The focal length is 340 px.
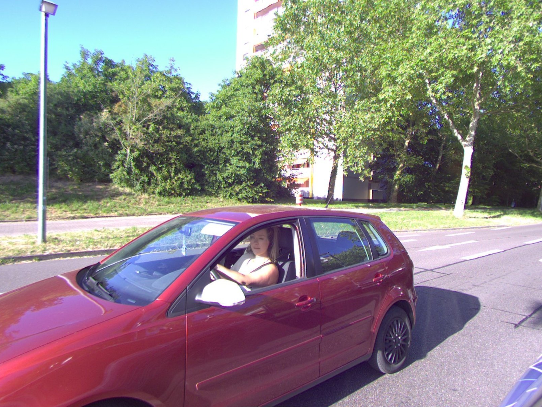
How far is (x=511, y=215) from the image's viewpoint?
26425mm

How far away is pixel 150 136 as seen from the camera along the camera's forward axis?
19.9 meters

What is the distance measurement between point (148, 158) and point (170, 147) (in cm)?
158

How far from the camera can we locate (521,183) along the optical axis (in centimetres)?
4820

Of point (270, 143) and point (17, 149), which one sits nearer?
point (17, 149)

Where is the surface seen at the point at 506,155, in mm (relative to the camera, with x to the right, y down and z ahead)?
(32726, -6381, 46746)

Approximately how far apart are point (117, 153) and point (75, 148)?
212 centimetres

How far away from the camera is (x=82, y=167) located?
1895 centimetres

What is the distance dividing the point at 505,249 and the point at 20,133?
74.3 ft

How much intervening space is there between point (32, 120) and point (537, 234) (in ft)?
85.6

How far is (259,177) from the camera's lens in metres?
23.4

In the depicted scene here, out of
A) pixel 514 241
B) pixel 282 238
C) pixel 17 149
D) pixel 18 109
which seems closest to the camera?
pixel 282 238

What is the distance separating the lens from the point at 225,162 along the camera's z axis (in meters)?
22.5

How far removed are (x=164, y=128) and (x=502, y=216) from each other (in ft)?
82.9

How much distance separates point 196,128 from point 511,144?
129ft

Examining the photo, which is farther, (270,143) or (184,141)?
(270,143)

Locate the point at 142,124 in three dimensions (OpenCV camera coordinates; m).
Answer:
(-8.43, -4.94, 21.95)

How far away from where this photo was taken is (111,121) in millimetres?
20246

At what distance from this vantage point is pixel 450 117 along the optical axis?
22.4 m

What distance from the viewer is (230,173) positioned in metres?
21.5

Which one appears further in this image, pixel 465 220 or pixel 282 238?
pixel 465 220

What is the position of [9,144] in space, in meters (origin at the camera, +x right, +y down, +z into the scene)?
(-13.68, -2.99, 17.56)

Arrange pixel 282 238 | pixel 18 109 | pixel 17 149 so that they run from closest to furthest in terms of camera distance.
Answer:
1. pixel 282 238
2. pixel 17 149
3. pixel 18 109
